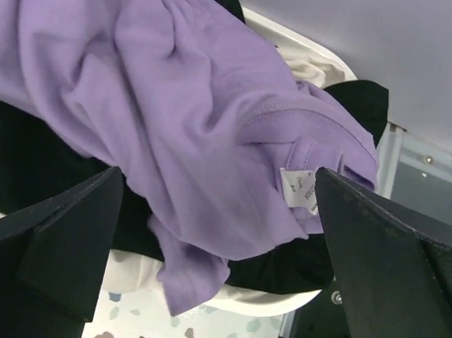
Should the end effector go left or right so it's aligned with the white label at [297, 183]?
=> Going by the photo, right.
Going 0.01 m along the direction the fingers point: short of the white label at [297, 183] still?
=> Yes.
